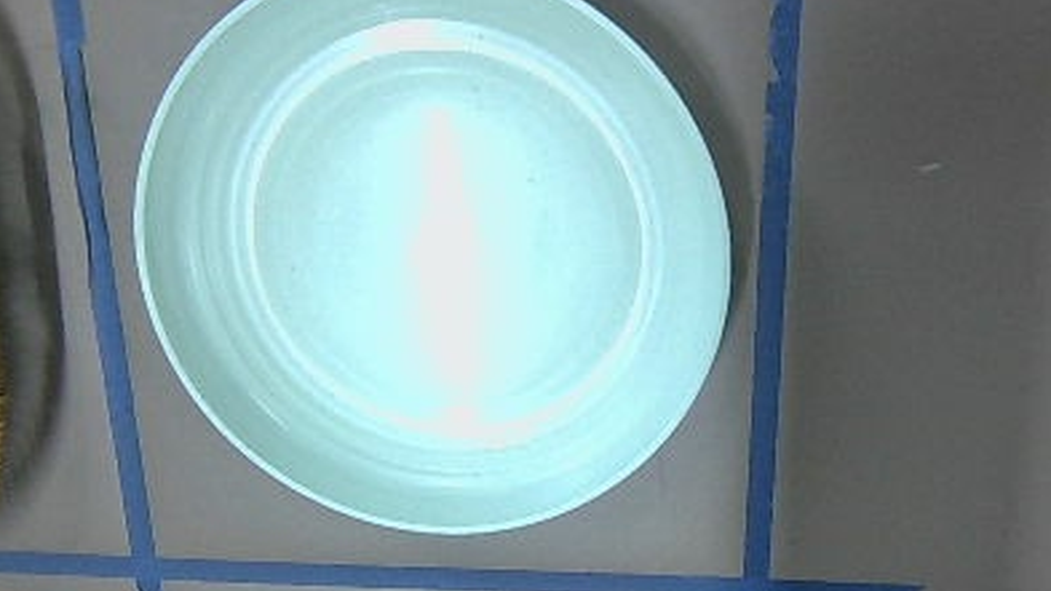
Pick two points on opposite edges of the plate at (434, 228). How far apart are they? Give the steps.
True size: about 19.7 cm
Edge pixels: (137, 240), (728, 240)
Size in pixels = 728 - 137 = 591 px
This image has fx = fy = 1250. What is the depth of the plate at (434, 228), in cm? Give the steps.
Distance from the camera = focal length * true size / size in pixels = 1250 * 19.7 / 591 = 41.7 cm
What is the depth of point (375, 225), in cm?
42.6
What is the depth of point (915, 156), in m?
0.416
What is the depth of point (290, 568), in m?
0.484
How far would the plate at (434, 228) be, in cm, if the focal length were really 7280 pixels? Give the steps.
Distance from the camera = focal length * true size / size in pixels = 7280 * 19.7 / 591 = 242.7 cm
